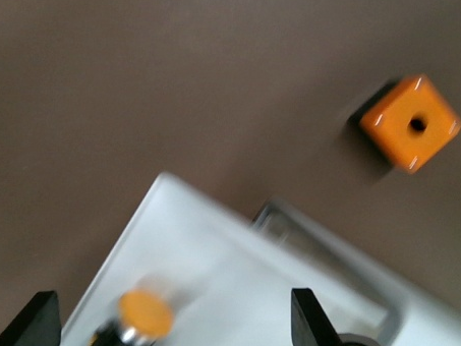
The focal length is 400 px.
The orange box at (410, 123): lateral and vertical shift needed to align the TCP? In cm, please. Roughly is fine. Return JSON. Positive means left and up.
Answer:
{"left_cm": -25, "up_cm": 6}
